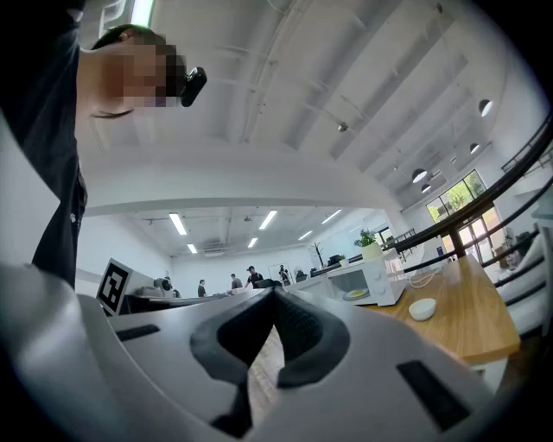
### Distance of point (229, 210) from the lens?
147.0 inches

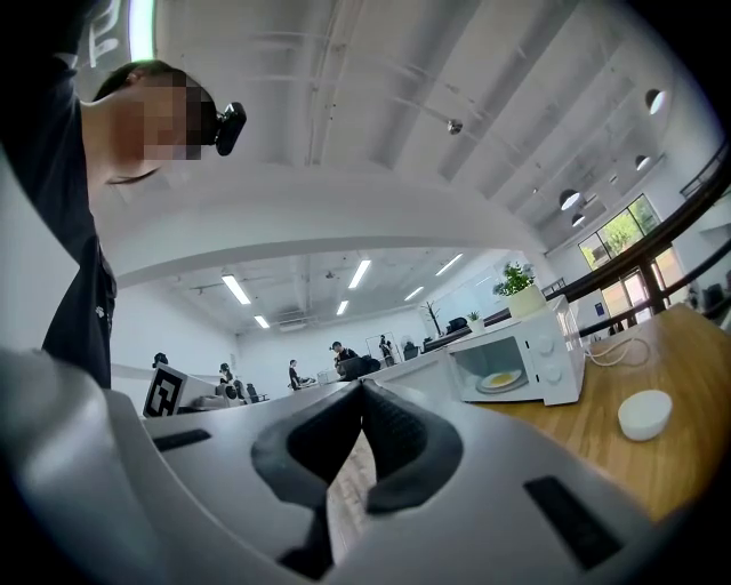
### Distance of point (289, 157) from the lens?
66.3 inches

